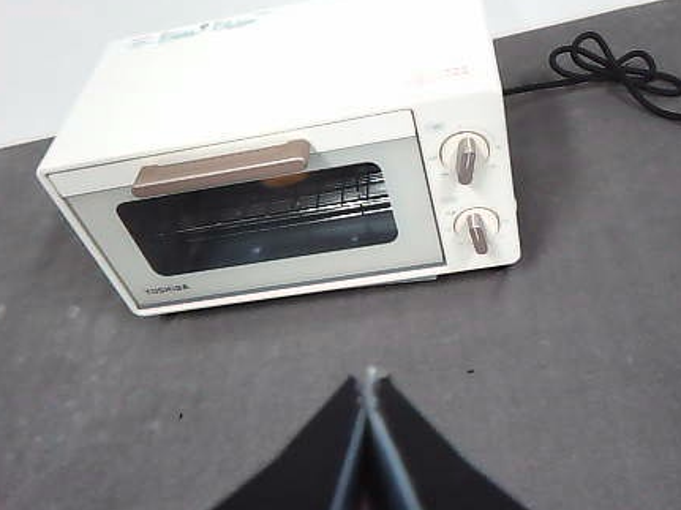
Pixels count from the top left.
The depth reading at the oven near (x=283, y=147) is 52 cm.
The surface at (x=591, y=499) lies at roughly 47 cm from the camera.
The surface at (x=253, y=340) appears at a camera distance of 65 cm.
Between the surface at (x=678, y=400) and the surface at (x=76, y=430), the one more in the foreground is the surface at (x=678, y=400).
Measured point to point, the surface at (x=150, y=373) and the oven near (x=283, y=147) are 26 cm apart.
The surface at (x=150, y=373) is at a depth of 65 cm.
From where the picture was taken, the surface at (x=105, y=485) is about 58 cm away.
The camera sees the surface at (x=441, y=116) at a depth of 50 cm.
